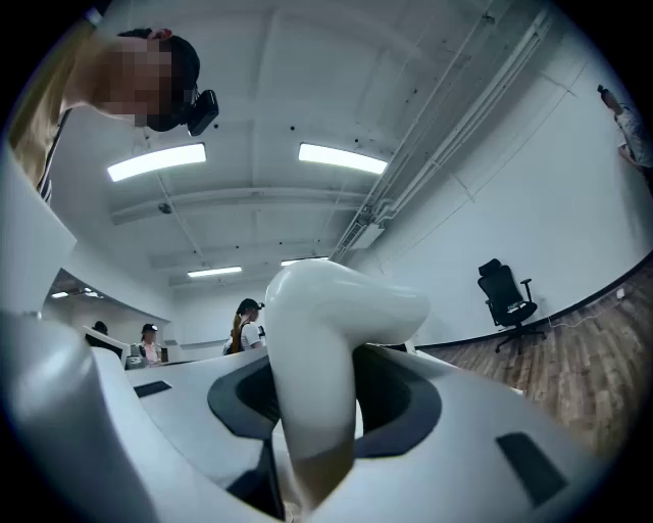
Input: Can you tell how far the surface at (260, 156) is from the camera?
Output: about 6.3 feet
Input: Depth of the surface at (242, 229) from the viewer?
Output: about 9.6 feet
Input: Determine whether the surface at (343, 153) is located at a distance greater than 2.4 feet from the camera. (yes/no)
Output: yes
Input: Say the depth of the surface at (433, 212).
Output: about 8.1 feet
